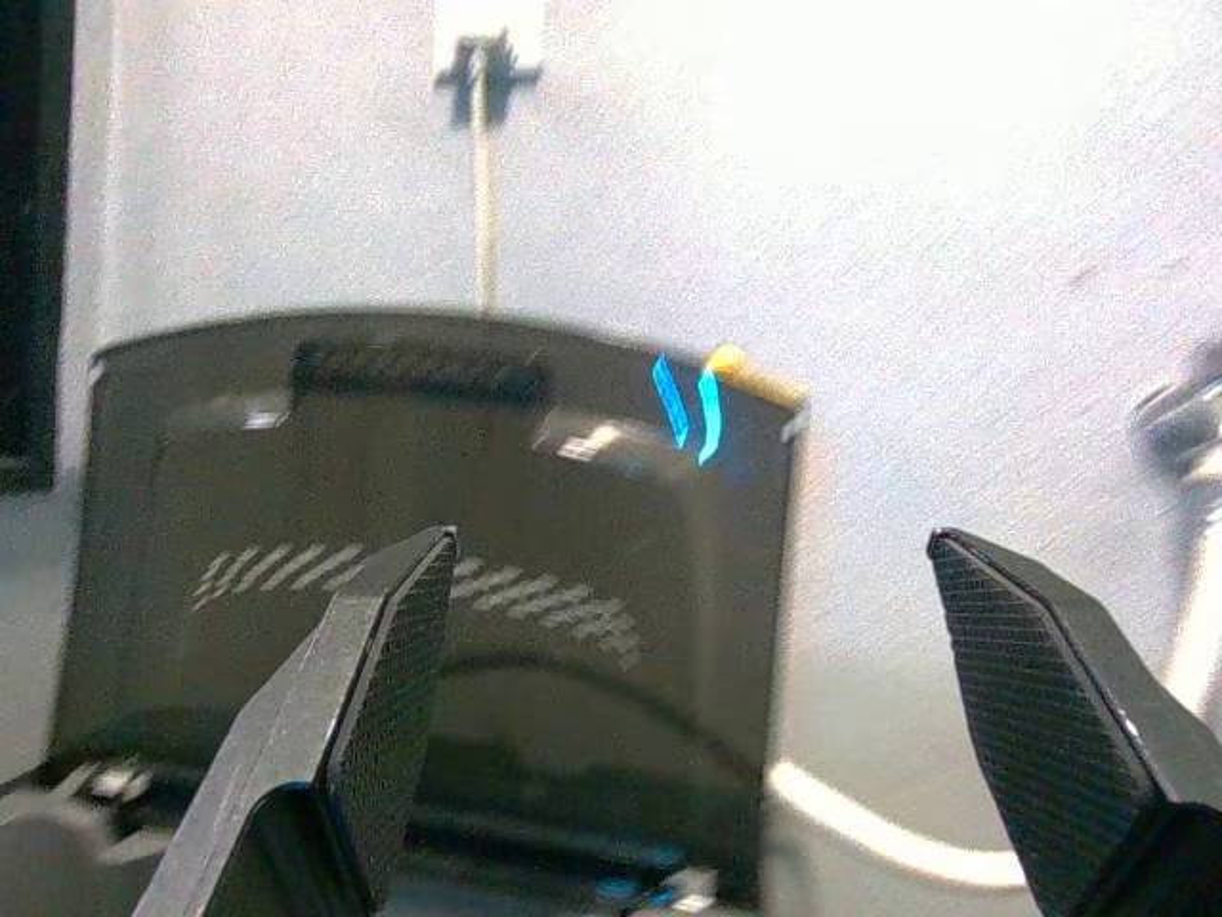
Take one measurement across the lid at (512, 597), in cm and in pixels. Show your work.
Real span ≈ 40.0 cm
Edges: (81, 547), (776, 628)
Apparent span = √((776 − 81)² + (628 − 547)²) = 700 px
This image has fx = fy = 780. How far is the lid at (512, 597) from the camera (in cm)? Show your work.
Depth = focal length × real span / apparent span = 780 × 40.0 / 700 = 44.6 cm
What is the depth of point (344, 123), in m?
0.586
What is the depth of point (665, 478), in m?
0.407
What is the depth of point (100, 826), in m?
0.406
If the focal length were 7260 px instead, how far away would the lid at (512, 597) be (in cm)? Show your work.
Depth = focal length × real span / apparent span = 7260 × 40.0 / 700 = 414.9 cm
